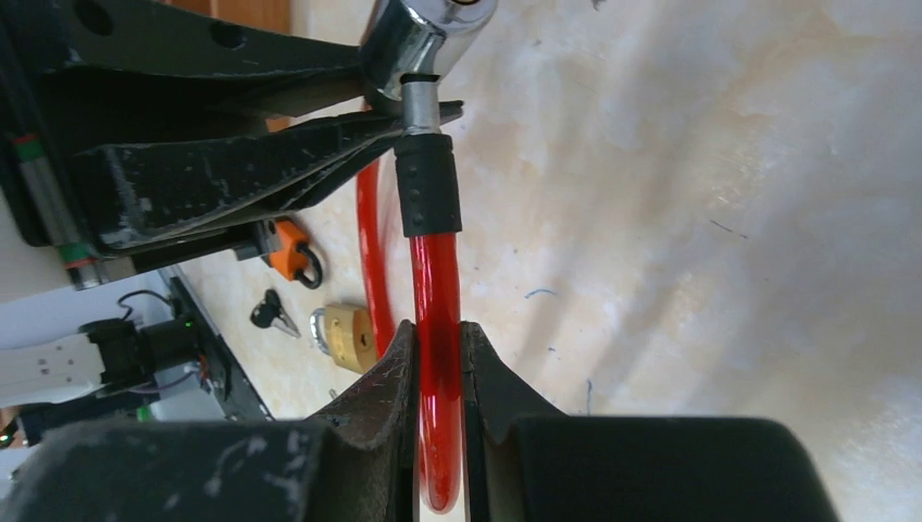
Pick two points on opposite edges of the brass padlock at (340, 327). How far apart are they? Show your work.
Real span ≈ 4.8 cm
Opposite edges: (336, 304), (349, 369)
Span in the image = √((349 − 336)² + (369 − 304)²) = 66 px
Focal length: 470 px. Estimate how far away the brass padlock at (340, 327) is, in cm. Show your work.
Distance = focal length × real span ÷ span in the image = 470 × 4.8 ÷ 66 = 34.2 cm
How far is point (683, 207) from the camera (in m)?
0.17
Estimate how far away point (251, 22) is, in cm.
30.3
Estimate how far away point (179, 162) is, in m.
0.11
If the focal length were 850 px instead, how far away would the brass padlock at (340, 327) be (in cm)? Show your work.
Distance = focal length × real span ÷ span in the image = 850 × 4.8 ÷ 66 = 61.8 cm
